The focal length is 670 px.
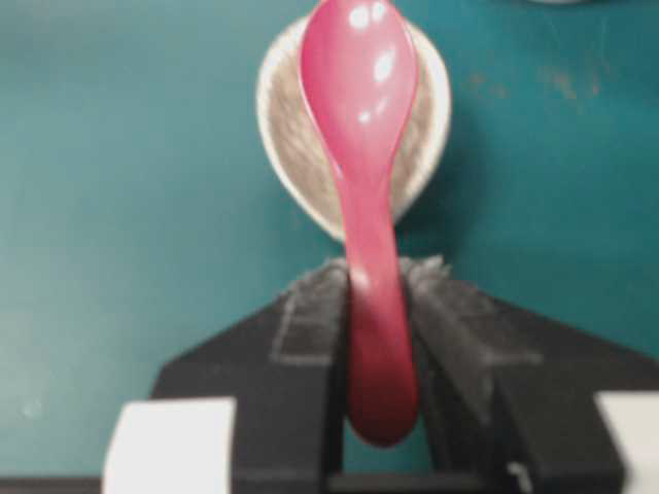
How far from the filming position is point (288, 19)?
10.89 inches

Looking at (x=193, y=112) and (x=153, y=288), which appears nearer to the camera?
(x=153, y=288)

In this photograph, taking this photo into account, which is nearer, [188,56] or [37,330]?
[37,330]

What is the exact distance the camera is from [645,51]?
26.2 cm

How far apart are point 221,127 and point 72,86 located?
0.209 feet

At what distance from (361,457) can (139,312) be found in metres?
0.08

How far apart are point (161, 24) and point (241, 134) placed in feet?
0.23

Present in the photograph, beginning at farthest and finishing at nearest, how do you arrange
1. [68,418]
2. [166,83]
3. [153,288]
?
[166,83] > [153,288] > [68,418]

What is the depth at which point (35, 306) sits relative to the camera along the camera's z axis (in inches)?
8.47

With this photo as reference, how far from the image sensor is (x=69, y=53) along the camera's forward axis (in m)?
0.27

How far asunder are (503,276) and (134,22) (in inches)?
7.19

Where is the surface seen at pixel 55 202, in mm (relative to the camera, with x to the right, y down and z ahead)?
(-95, -19, 235)

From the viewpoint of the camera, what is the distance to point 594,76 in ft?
0.84

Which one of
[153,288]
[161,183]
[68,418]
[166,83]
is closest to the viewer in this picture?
[68,418]

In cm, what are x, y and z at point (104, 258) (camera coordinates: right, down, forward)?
(-7.4, 0.1, 22.3)

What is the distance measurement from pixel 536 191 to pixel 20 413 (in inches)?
7.11

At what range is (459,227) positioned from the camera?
8.88 inches

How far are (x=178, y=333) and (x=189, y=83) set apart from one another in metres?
0.10

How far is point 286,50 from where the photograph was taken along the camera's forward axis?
0.754 feet

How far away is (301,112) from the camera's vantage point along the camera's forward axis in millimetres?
235

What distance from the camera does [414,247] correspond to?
0.22m

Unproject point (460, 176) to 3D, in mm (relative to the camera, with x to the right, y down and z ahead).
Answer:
(48, -28, 236)
